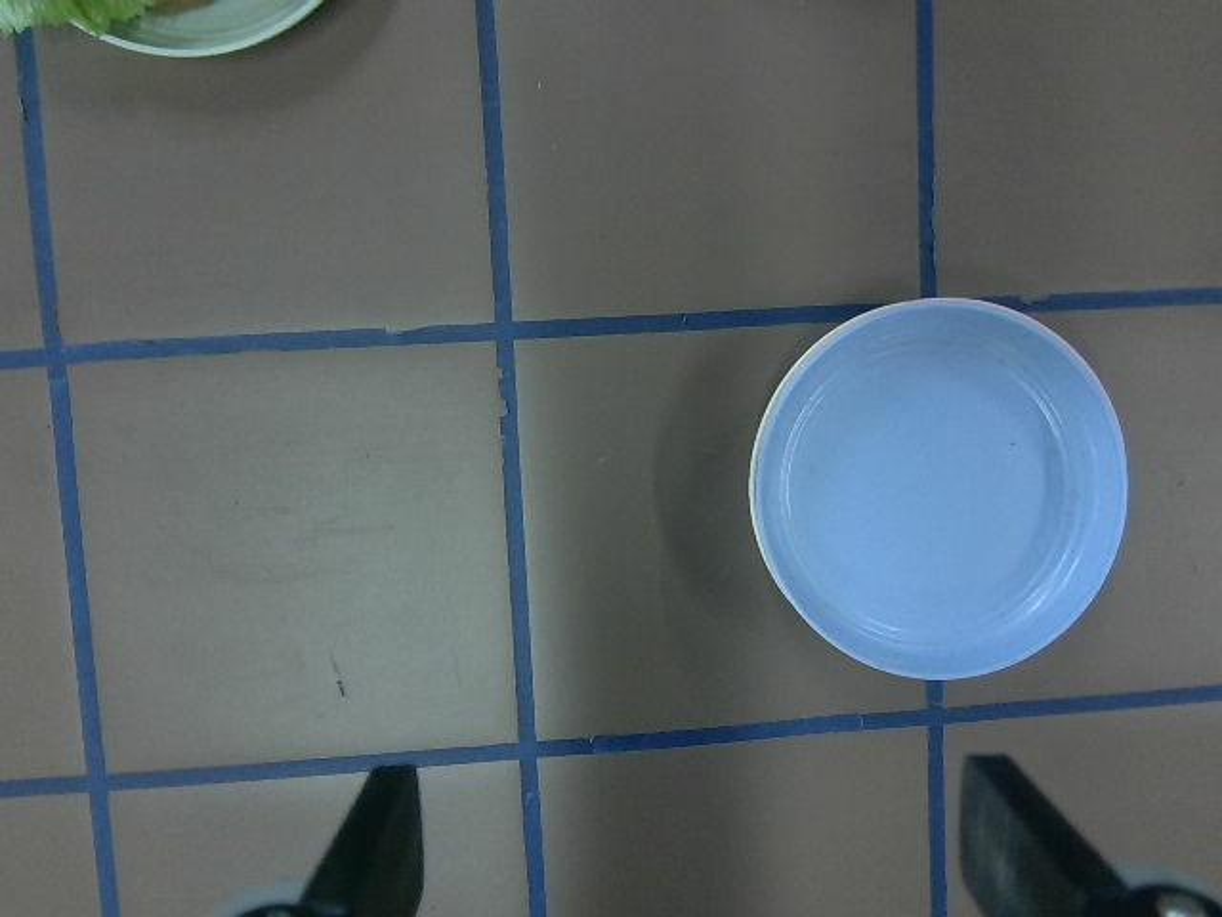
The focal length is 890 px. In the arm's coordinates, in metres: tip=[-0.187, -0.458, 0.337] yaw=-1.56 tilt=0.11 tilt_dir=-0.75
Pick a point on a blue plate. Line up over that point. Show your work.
Blue plate: at (940, 478)
Where the gripper would land: (597, 543)
Gap right in the picture ≈ 0.199 m
Gap up in the picture ≈ 0.033 m
Picture right, in the arm's axes = (cos(yaw), sin(yaw)) = (cos(-1.56), sin(-1.56)) = (0.011, -1.000)
Picture up, in the arm's axes = (-sin(yaw), cos(yaw)) = (1.000, 0.011)
Move = gap right × picture right + gap up × picture up = 0.199 × (0.011, -1.000) + 0.033 × (1.000, 0.011) = (0.035, -0.199) m
Goal = tip + move = (-0.187, -0.458) + (0.035, -0.199) = (-0.152, -0.657) m
Length of the move = √(0.035² + (-0.199)²) = 0.202 m
Lined up before moving (within 0.02 m)? 0.202 ≥ 0.02, so no
